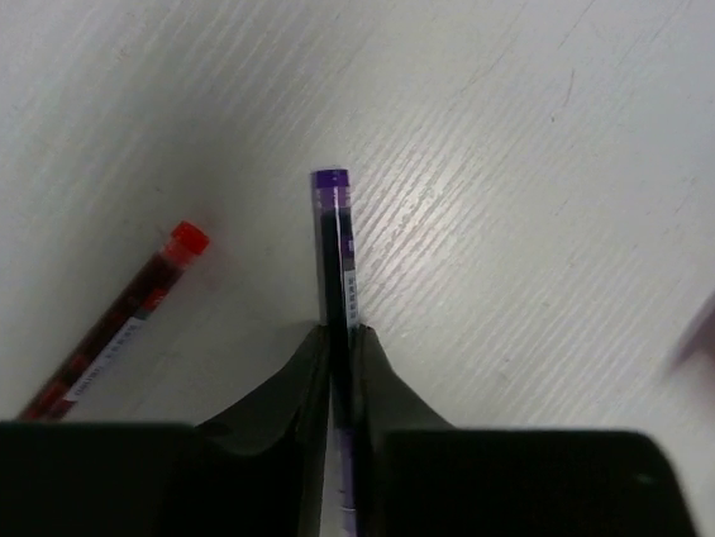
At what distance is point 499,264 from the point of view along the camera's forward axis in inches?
6.12

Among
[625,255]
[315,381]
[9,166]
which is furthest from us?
[625,255]

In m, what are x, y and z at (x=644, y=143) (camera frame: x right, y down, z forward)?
(0.092, -0.040, 0.157)

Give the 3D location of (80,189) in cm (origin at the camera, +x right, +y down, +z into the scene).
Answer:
(-7.6, -2.2, 13.6)

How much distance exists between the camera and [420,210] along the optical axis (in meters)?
0.15

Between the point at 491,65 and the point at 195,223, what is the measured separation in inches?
3.86

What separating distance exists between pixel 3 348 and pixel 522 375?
156 millimetres

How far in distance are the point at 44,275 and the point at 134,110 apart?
52mm

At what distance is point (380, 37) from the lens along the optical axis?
0.14 metres

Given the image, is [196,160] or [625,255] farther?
[625,255]

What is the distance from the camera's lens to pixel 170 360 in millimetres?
145

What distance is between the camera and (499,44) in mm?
147

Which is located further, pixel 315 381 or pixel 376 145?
pixel 376 145

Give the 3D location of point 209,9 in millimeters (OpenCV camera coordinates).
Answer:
(-40, -70, 135)

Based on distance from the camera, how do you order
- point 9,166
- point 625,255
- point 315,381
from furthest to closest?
point 625,255
point 9,166
point 315,381

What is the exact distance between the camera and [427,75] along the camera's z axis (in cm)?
14.5

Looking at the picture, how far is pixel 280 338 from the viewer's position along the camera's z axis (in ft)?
0.49

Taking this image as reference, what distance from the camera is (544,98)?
5.93 inches

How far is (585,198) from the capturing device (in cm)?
15.7

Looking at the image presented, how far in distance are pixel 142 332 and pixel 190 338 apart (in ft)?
0.04

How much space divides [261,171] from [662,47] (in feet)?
0.43

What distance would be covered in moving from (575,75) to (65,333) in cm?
16.9

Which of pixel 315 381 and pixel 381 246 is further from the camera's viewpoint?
pixel 381 246
